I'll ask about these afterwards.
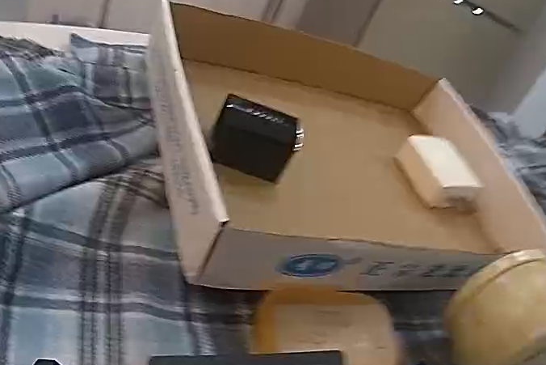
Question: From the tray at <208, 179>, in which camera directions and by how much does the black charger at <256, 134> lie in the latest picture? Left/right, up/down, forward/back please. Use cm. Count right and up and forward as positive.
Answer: [2.0, 2.9, 6.3]

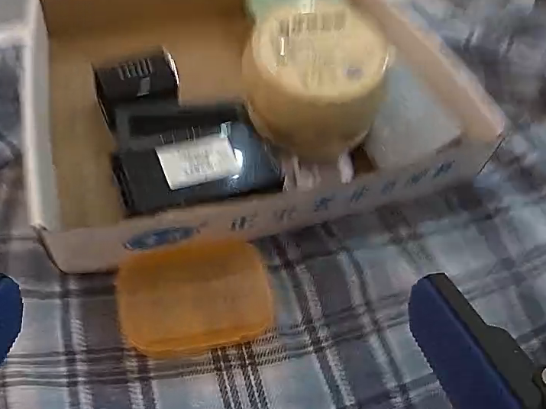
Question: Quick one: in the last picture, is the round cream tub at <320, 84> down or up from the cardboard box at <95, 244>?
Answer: up

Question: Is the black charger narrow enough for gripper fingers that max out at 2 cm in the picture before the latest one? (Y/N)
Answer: N

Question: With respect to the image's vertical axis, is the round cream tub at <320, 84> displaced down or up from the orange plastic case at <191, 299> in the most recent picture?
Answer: up

